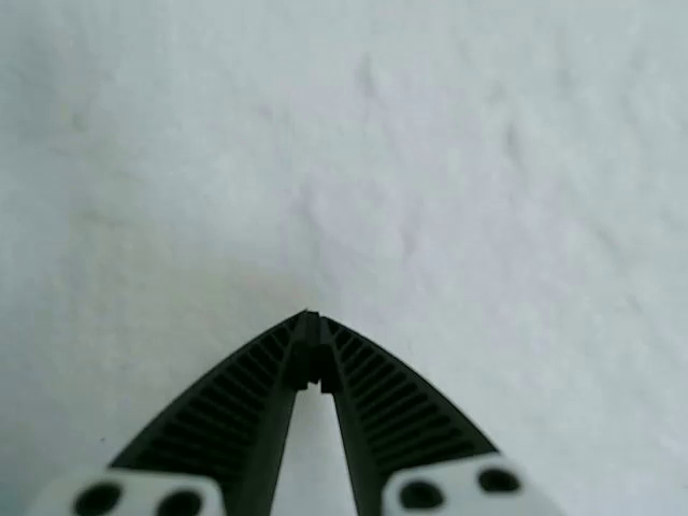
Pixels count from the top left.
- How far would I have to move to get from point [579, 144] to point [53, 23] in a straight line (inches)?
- About 6.1in
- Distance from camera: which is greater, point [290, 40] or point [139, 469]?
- Point [290, 40]
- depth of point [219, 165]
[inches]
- About 5.5in
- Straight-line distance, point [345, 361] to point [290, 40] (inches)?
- About 3.6in
